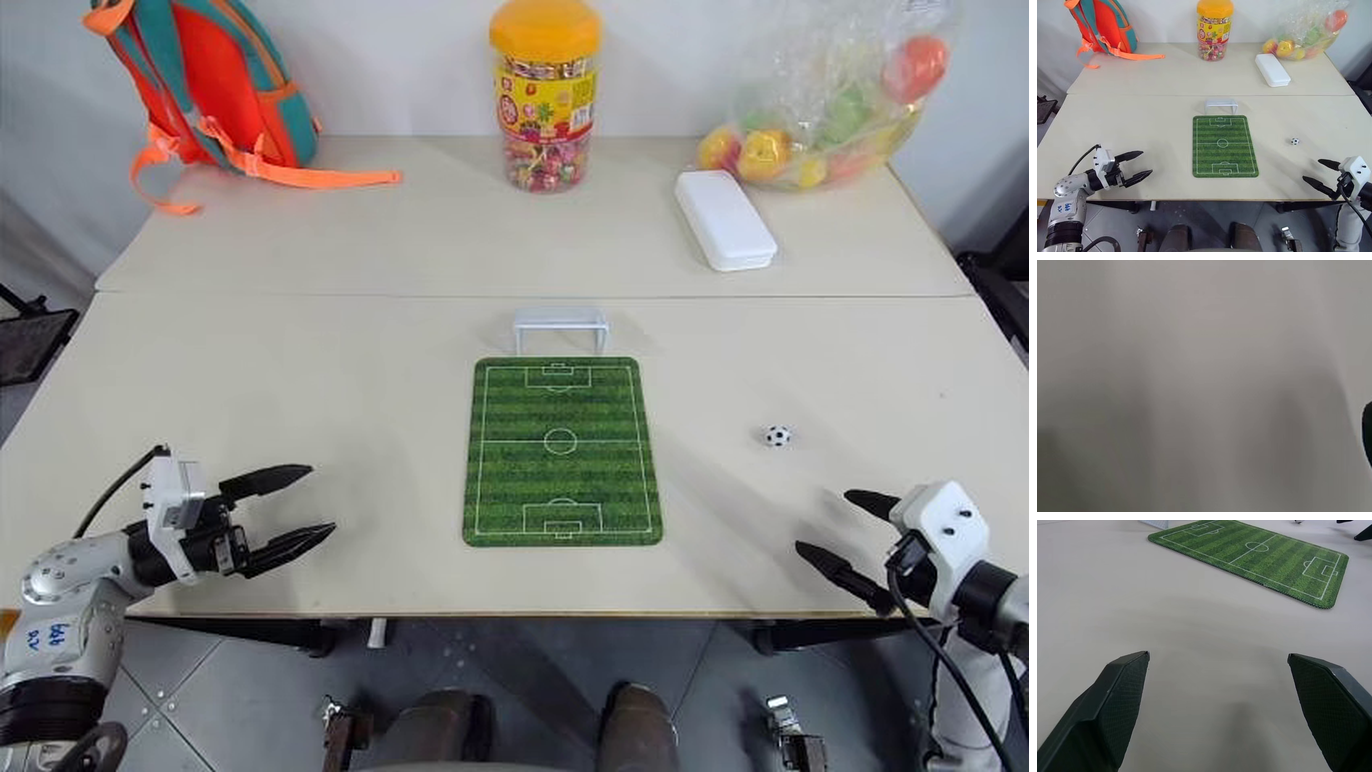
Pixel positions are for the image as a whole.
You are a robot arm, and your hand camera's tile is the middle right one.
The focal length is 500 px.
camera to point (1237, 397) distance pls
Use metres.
About 0.113 m
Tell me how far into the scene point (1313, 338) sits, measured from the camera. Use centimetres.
About 12.2 cm
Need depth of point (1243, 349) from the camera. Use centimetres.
About 11.7 cm
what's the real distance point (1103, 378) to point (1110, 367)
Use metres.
About 0.003 m
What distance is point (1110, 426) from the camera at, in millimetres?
About 105 mm
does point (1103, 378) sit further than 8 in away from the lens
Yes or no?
No
